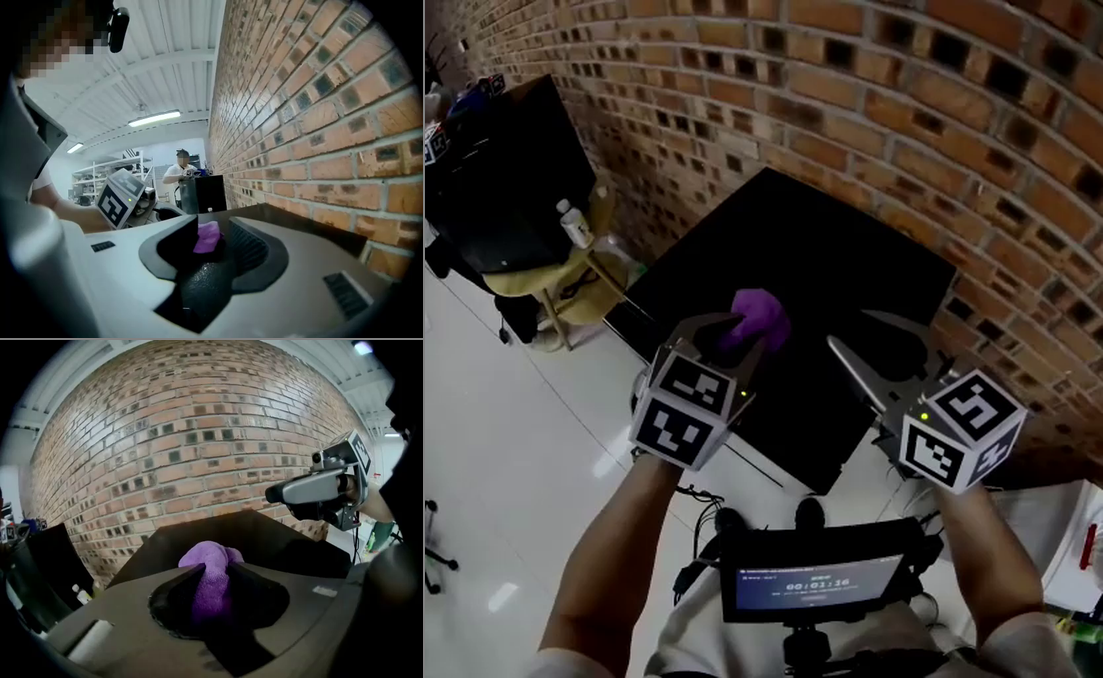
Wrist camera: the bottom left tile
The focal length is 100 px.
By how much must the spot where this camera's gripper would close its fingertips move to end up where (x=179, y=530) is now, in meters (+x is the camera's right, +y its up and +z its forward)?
(-0.130, -0.018, 0.217)

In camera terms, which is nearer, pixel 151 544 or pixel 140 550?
pixel 140 550

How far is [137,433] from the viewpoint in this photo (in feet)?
0.935

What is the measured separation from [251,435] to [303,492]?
0.386 m

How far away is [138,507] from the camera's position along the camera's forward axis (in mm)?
363

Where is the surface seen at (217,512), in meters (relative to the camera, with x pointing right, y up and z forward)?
(0.011, -0.012, 0.407)

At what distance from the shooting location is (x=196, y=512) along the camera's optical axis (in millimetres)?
397

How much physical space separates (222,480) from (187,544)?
0.861ft

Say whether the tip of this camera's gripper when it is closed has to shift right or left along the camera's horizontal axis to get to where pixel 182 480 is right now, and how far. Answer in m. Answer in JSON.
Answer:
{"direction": "left", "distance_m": 0.128}

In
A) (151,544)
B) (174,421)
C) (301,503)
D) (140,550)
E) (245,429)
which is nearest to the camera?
(301,503)

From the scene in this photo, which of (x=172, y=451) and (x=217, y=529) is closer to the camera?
(x=217, y=529)

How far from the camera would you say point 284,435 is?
0.350 m

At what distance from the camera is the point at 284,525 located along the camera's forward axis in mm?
229

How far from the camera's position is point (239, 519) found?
13.08 inches

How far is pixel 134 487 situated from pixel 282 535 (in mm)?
527

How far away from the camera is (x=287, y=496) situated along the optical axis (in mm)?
96

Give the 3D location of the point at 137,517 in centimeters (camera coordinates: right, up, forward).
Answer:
(-33.7, -3.3, 37.1)

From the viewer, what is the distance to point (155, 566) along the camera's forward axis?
16.7 cm

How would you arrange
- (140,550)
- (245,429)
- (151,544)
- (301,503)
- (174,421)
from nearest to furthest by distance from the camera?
1. (301,503)
2. (140,550)
3. (151,544)
4. (174,421)
5. (245,429)

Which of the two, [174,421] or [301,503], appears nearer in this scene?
[301,503]

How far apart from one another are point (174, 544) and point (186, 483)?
22.6cm

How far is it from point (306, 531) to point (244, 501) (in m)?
0.521

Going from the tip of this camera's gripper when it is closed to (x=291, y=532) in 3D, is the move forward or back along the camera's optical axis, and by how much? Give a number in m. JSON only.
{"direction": "forward", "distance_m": 0.087}

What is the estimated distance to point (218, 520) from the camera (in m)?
0.362

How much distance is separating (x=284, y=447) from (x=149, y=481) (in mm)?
607

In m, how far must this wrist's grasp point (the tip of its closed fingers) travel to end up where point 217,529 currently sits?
0.188

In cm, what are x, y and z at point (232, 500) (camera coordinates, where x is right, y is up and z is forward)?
(7.6, 3.7, 40.2)
